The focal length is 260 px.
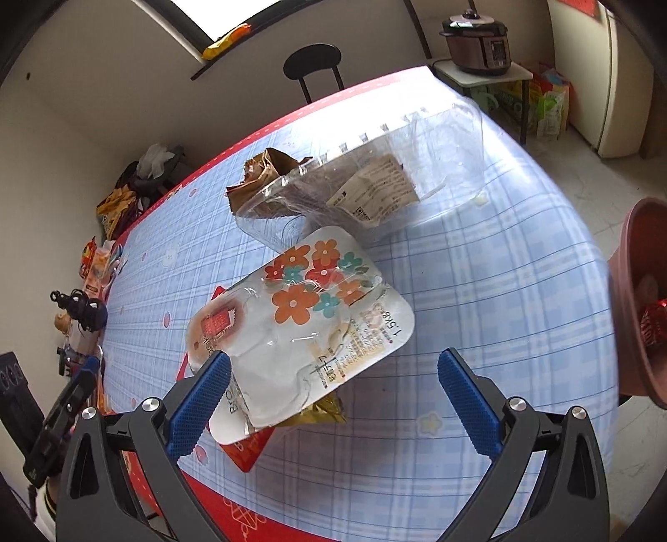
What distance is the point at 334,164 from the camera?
14.9cm

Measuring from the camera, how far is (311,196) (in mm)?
166

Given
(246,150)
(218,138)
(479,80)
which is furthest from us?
(218,138)

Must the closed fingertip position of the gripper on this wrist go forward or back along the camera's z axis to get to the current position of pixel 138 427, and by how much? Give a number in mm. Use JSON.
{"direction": "back", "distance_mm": 78}

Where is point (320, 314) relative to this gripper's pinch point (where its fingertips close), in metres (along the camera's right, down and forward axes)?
(-0.008, -0.013, 0.032)

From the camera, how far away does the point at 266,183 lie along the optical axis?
178 millimetres

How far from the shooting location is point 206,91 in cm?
92.0

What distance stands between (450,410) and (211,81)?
144.5 cm

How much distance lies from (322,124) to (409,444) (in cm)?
44.4

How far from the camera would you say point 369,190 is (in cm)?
15.9

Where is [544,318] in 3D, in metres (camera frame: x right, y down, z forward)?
(0.145, 0.028, 0.129)

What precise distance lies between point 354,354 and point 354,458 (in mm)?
107

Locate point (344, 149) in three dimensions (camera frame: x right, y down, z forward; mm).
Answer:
(8, -80, 145)

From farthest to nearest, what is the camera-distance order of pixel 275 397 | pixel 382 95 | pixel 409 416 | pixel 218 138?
pixel 218 138 > pixel 382 95 > pixel 409 416 > pixel 275 397

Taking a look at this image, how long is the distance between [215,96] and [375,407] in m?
1.425

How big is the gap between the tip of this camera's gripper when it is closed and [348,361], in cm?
1.8

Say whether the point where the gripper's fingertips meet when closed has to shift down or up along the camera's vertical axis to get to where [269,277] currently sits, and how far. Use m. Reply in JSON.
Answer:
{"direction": "up", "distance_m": 0.036}

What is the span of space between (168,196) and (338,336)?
741 mm

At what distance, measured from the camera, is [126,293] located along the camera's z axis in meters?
0.543

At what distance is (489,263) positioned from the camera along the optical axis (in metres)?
0.176

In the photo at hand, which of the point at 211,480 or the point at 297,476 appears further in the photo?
the point at 211,480

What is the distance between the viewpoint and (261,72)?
905mm

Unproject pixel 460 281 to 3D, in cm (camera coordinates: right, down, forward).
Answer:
(10.3, 0.3, 18.8)

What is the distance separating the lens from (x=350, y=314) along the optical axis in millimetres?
155

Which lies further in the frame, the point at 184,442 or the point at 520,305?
the point at 520,305

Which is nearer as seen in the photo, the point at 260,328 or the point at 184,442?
the point at 184,442

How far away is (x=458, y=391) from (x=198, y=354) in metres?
0.186
